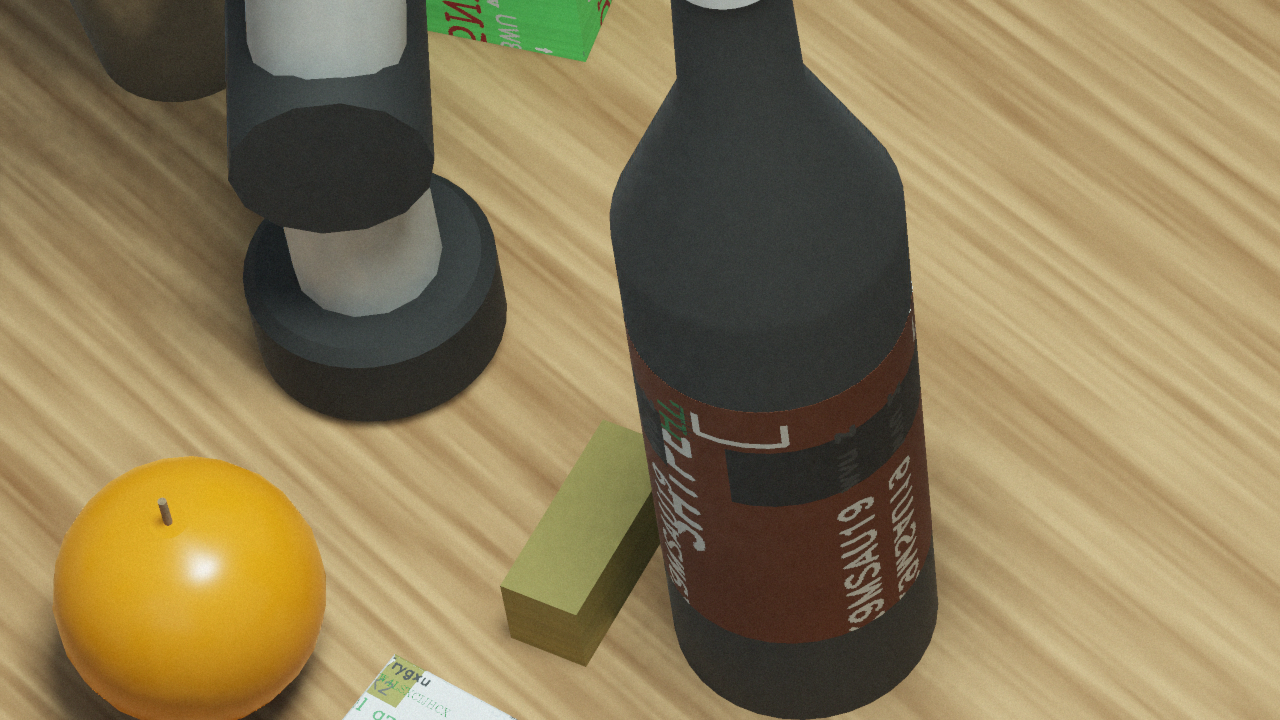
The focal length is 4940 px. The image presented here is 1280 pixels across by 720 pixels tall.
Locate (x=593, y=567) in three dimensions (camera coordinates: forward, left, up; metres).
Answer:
(1.398, 0.013, -0.059)

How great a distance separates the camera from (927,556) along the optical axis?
1376 millimetres

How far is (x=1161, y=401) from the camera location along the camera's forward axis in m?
1.446

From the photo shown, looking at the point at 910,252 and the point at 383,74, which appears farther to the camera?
the point at 910,252

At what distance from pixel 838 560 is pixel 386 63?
0.187 meters

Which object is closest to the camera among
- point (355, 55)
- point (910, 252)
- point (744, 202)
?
point (744, 202)

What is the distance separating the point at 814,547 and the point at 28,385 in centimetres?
28.6

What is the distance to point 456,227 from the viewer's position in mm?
1464

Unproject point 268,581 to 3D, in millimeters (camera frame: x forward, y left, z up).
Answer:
(1367, 103, -61)

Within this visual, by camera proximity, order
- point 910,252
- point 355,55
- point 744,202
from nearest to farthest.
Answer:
point 744,202, point 355,55, point 910,252

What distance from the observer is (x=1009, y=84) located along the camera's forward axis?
1.521 m

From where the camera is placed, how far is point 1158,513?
1.423 m

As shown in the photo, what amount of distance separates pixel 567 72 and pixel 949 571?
0.223 metres

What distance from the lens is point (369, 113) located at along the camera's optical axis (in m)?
1.359

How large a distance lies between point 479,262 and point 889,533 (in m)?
0.181

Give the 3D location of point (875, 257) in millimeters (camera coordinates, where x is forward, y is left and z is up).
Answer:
(1249, -59, 26)

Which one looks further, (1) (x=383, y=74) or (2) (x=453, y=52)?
(2) (x=453, y=52)

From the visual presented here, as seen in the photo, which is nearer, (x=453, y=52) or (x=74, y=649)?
(x=74, y=649)

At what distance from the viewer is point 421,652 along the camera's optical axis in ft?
4.656

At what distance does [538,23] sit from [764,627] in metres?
0.259

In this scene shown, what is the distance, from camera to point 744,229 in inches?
48.39

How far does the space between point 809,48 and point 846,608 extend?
248mm

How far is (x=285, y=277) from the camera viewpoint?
4.788 ft
